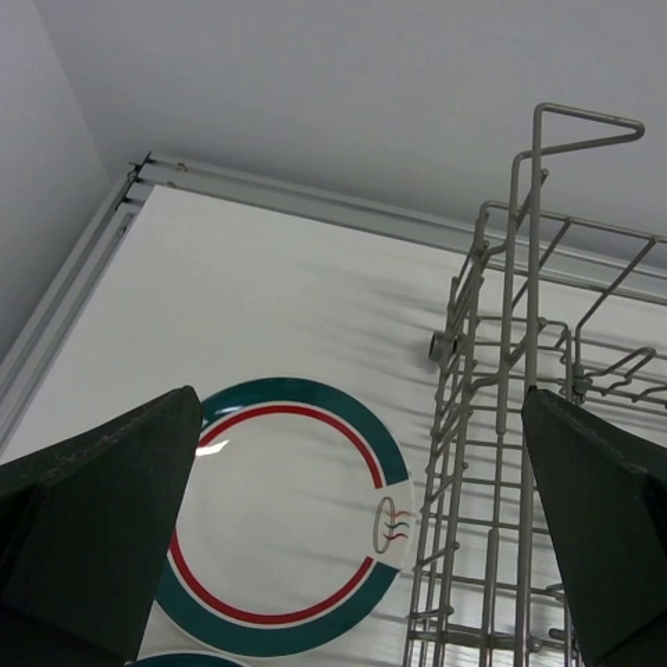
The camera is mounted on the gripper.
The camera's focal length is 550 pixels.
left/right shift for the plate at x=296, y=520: Left: 5.7 cm
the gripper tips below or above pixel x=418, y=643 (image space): Above
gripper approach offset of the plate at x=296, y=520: 7.3 cm
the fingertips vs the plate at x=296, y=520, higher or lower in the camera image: Higher
